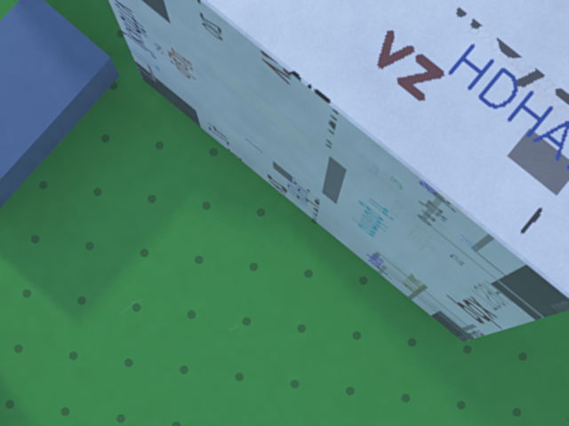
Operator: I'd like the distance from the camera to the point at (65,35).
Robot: 0.520 m
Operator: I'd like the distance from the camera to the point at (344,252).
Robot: 0.539 m
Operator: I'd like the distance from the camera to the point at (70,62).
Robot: 0.519 m
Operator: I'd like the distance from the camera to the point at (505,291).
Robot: 0.378 m
